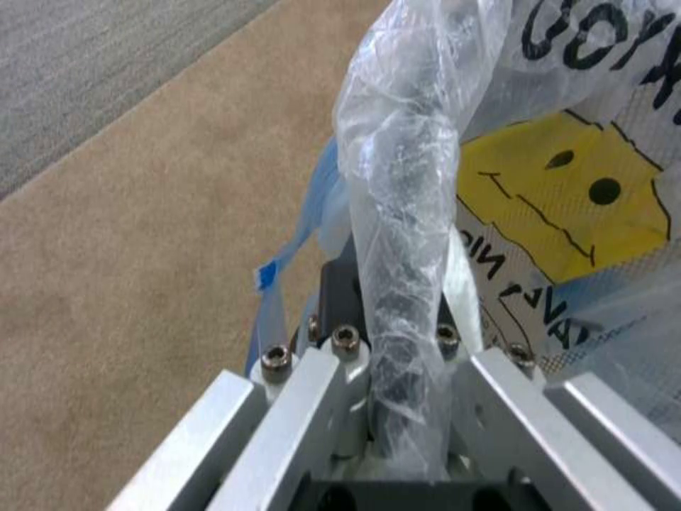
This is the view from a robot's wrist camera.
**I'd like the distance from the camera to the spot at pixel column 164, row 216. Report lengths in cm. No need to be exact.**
Approximately 55 centimetres.

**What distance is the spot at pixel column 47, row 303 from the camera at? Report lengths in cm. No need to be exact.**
Approximately 45 centimetres.

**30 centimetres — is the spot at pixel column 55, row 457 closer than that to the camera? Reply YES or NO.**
NO.

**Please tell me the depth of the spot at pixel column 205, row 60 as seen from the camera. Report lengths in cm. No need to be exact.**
Approximately 76 centimetres.

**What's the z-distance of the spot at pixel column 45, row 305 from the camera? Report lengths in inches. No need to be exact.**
Approximately 18 inches.

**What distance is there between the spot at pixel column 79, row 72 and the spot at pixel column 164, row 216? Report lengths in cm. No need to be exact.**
Approximately 36 centimetres.

